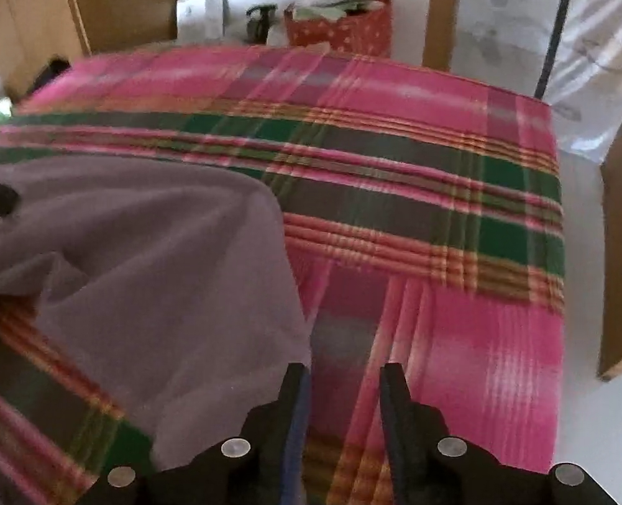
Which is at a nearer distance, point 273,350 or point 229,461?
point 229,461

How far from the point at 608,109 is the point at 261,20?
4.650 ft

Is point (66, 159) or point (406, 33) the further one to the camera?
point (406, 33)

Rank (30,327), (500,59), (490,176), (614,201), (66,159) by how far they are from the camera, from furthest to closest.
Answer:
(500,59) > (614,201) > (66,159) > (490,176) > (30,327)

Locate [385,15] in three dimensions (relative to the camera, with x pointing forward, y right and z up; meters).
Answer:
(0.978, 0.204, 0.715)

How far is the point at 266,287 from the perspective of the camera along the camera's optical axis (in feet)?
0.667

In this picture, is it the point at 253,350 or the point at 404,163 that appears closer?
the point at 253,350

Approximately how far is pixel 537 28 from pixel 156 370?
159.5cm

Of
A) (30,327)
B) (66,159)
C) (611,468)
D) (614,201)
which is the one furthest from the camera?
(614,201)

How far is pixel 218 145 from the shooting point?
32.0 cm

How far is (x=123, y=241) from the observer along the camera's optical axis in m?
0.237

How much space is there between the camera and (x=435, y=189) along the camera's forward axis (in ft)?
0.869

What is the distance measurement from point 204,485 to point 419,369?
0.459 feet

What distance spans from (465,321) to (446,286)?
25 millimetres

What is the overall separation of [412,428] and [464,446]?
0.016 meters

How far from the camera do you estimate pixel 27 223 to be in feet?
0.771

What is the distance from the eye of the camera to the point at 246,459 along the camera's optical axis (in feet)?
0.239

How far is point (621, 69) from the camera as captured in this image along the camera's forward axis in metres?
1.005

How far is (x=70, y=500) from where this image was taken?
0.145 m

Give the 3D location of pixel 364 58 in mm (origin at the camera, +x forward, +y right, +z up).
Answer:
(419, 59, 235)

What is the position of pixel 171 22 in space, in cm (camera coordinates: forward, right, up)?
(124.3, -56.8, 90.5)

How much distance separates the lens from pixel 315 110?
1.127ft

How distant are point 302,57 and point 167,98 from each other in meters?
0.167
